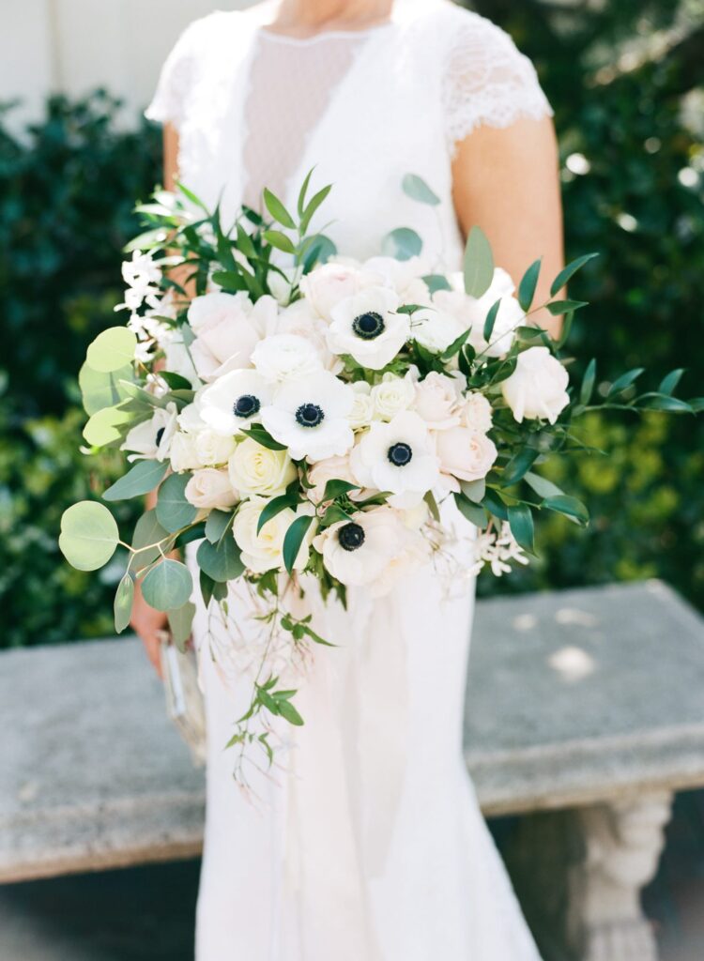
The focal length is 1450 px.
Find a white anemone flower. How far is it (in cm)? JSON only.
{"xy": [397, 459], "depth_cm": 122.2}
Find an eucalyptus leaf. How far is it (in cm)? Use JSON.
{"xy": [477, 264], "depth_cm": 132.9}
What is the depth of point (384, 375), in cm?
125.7
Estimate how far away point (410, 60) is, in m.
1.475
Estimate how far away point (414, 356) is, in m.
1.288
